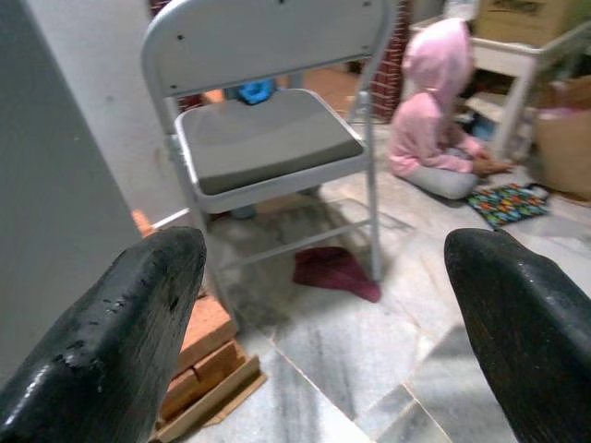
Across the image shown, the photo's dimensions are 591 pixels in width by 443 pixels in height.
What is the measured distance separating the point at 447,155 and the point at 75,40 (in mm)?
1118

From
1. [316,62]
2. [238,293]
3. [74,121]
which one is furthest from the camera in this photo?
[238,293]

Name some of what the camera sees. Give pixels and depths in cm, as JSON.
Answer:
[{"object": "folding chair", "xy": [269, 138], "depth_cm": 85.0}]

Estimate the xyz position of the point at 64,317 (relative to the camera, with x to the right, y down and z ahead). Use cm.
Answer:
(-3.7, 1.6, 5.9)

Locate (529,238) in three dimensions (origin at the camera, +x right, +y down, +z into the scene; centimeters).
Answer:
(71.5, 6.3, 112.8)

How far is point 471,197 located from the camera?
4.118ft

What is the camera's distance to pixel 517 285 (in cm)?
6.9

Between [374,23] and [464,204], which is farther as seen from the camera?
[464,204]

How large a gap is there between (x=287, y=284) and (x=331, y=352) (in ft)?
0.75

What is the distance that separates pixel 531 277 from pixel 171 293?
0.227 ft

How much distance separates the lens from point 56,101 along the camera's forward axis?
456 mm

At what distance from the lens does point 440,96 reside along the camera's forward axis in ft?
3.81

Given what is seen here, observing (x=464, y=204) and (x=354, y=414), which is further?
(x=464, y=204)

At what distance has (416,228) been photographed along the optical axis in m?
1.17

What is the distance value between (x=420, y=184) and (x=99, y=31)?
3.405 feet

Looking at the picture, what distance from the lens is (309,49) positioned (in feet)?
2.06

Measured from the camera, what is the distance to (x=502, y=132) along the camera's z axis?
1376 millimetres

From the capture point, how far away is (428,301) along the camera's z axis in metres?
0.97
